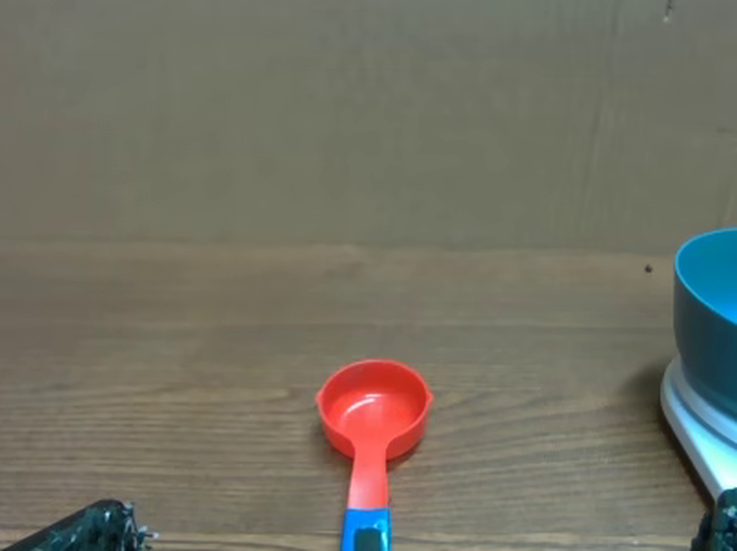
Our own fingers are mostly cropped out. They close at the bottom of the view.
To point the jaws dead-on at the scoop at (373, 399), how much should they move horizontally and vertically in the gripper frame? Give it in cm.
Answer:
Left 3.2 centimeters, down 12.5 centimeters
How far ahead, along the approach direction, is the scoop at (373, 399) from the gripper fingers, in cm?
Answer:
Around 23.3 centimeters
